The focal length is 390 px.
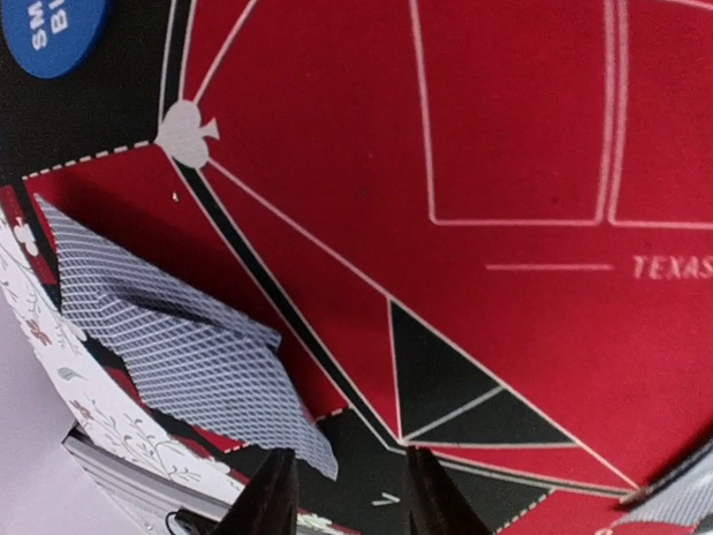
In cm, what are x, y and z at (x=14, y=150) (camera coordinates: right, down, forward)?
(-11.2, -3.8, 9.0)

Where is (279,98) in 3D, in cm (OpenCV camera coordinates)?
(-1.5, -3.2, 7.0)

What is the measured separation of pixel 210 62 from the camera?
0.068 meters

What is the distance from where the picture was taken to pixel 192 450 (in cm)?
16.2

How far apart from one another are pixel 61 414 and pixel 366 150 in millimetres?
343

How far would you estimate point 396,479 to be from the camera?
0.436 ft

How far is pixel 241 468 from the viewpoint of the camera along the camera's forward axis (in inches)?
6.25

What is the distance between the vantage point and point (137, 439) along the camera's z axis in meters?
0.182

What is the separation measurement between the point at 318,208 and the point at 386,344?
3.9 cm

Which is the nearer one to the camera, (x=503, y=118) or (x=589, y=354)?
(x=503, y=118)

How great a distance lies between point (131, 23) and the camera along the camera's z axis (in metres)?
0.065

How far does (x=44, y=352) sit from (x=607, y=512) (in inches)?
11.37

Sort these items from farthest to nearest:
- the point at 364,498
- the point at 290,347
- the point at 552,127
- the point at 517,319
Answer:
the point at 364,498 → the point at 290,347 → the point at 517,319 → the point at 552,127

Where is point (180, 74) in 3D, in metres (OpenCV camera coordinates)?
(-0.037, -0.040, 0.070)

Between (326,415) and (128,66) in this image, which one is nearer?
(128,66)

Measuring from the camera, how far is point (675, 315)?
2.90 inches

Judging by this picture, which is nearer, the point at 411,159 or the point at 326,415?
the point at 411,159

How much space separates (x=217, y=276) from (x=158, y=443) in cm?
13.8

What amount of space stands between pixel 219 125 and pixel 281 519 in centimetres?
8.7

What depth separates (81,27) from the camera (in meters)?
0.064

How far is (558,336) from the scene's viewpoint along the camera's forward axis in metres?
0.084

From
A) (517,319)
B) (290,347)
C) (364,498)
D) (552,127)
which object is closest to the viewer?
(552,127)

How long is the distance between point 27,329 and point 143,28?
0.177 meters
